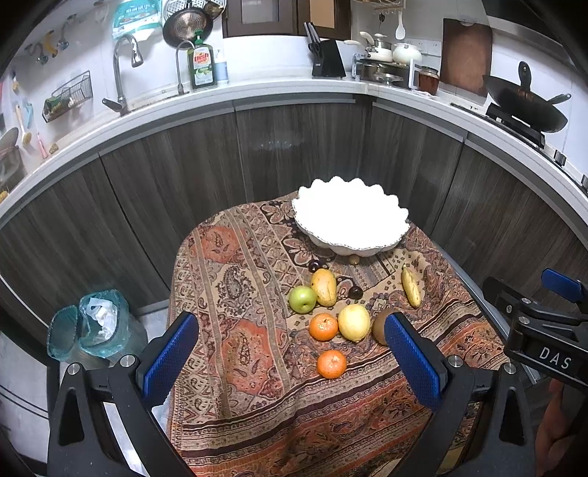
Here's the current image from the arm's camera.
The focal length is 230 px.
What is the depth value of point (334,175)?
A) 100 inches
B) 31 inches
C) 56 inches
D) 17 inches
B)
Give me the difference in range between point (317,224) and point (359,268), the first being farther.
A) 6 inches
B) 3 inches
C) 11 inches
D) 2 inches
B)
Which is closest to the camera between point (372,411) and point (290,315)?
A) point (290,315)
B) point (372,411)
B)
Nearer to camera: point (344,138), or point (274,101)?
A) point (344,138)
B) point (274,101)
B)
